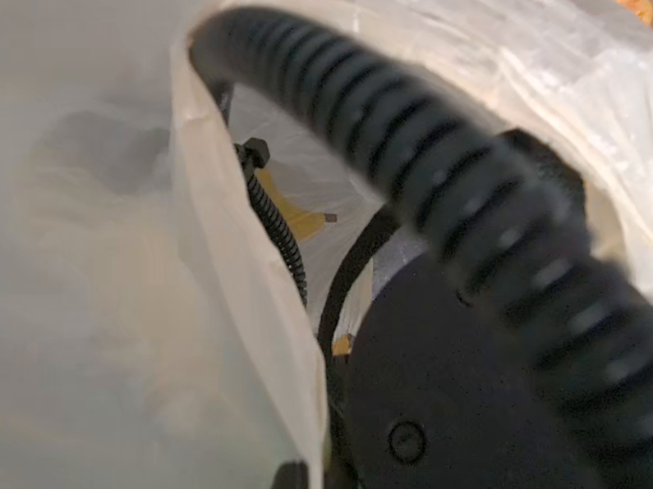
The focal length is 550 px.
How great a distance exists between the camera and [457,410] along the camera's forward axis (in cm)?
8.8

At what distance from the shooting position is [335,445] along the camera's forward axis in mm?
97

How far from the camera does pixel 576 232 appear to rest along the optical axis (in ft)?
0.165

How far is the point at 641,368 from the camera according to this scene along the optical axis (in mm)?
48

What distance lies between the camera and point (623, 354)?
4.8 cm

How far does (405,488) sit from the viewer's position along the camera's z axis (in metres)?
0.088
